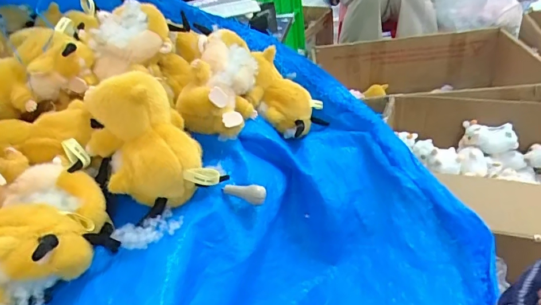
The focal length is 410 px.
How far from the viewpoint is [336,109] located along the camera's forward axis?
63.1 cm

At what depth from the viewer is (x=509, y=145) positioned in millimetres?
1056

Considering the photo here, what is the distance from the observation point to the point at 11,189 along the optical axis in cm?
39.5

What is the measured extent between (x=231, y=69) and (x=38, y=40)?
0.224 metres

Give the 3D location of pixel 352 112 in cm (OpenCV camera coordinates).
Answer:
(12.4, -6.1, 62.8)

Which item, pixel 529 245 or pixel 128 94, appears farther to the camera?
pixel 529 245

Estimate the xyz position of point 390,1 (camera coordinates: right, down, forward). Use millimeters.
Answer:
(444, -558, 1532)

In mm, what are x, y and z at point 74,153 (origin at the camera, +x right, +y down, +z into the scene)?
(-197, 1, 417)

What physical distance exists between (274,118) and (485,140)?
71.6 centimetres

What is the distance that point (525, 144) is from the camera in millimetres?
1048

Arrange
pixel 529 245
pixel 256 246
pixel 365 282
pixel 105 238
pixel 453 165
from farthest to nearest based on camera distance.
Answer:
pixel 453 165, pixel 529 245, pixel 365 282, pixel 256 246, pixel 105 238

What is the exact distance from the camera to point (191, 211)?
422mm

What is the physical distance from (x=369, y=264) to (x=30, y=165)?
0.418 meters

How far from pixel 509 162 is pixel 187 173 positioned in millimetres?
946

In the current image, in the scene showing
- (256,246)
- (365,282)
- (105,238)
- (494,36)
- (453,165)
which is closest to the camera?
(105,238)

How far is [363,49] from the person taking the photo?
4.876 feet

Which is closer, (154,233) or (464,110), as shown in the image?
(154,233)

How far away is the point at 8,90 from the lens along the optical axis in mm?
480

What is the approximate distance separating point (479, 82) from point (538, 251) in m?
0.967

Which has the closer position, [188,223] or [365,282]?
[188,223]

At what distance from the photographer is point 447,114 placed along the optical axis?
3.563 feet

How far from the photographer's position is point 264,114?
60.5cm

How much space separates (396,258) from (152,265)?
0.315 metres
